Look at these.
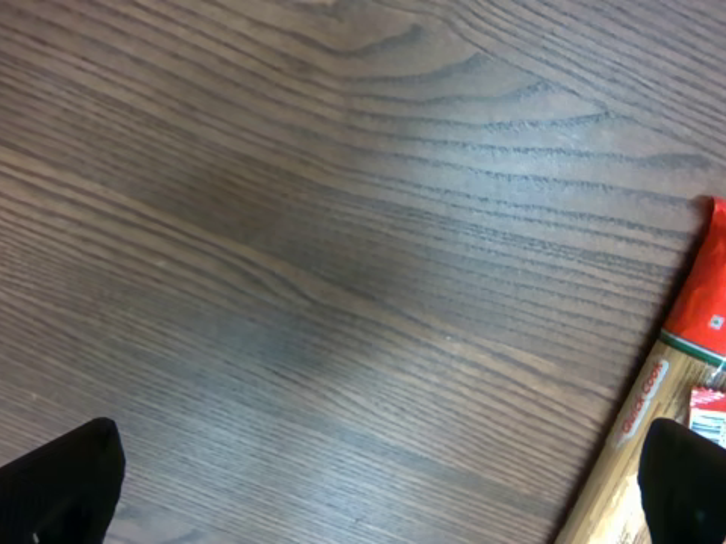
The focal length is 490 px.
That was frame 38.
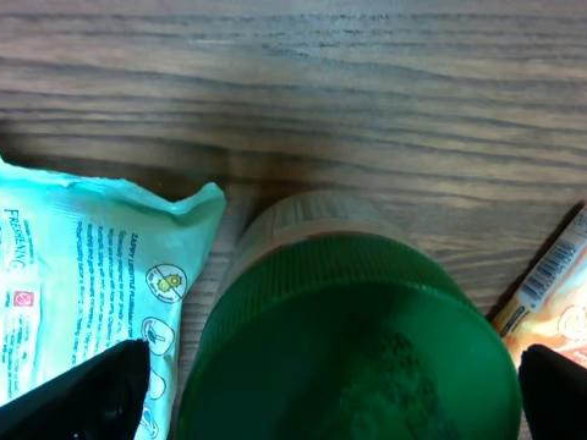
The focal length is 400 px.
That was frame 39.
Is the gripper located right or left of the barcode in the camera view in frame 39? Left
